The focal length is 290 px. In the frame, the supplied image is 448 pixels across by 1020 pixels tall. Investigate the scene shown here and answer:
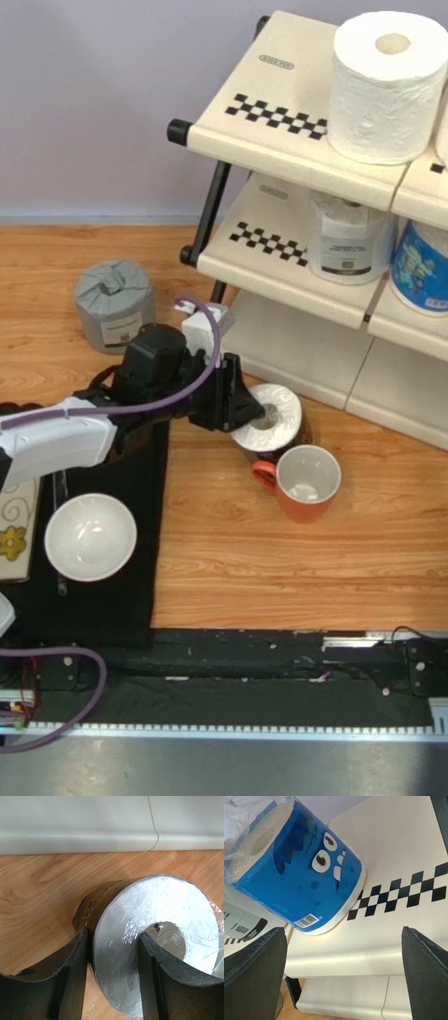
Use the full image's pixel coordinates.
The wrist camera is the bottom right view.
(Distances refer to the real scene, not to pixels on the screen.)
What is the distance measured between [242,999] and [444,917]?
0.538 ft

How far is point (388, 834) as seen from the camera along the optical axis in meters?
0.320

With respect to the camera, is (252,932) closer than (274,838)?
No

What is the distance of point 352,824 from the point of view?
0.397 meters

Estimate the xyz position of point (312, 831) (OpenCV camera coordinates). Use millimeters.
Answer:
(-21, -71, 267)

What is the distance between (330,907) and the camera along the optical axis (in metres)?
0.288

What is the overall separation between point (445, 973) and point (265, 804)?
0.227m

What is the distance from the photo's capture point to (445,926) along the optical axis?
0.674ft

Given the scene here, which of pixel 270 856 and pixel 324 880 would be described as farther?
pixel 324 880

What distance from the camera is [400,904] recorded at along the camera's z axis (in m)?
0.253

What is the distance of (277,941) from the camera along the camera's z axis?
5.15 inches

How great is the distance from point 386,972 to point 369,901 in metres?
0.077

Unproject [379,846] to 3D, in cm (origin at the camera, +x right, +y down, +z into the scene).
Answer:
(4.9, -6.9, 32.1)

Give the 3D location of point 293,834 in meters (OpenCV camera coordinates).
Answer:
(-0.037, -0.065, 0.254)

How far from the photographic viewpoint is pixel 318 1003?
22.53 inches

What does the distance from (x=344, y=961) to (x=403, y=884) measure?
0.089 metres

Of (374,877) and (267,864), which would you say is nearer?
(267,864)

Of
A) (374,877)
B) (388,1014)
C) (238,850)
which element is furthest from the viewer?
(388,1014)

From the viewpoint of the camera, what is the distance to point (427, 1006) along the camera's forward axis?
0.318 ft

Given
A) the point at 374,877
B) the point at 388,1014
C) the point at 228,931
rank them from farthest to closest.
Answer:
the point at 388,1014 → the point at 228,931 → the point at 374,877

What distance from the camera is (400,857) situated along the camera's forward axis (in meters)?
0.286

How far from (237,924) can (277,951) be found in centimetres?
25.0

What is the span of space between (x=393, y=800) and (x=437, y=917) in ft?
0.642
